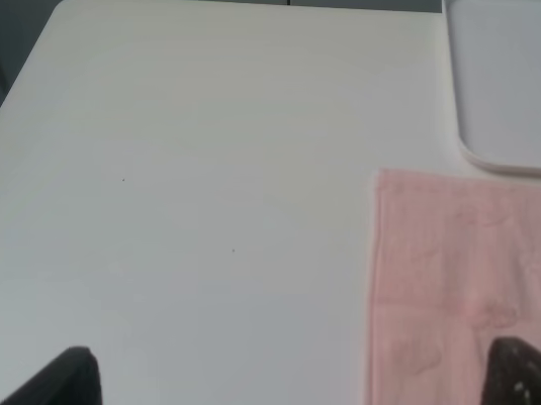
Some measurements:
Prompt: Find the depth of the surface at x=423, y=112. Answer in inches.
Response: 21.3 inches

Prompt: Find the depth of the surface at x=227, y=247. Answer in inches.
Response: 17.4 inches

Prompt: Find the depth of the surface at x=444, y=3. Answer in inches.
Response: 25.0 inches

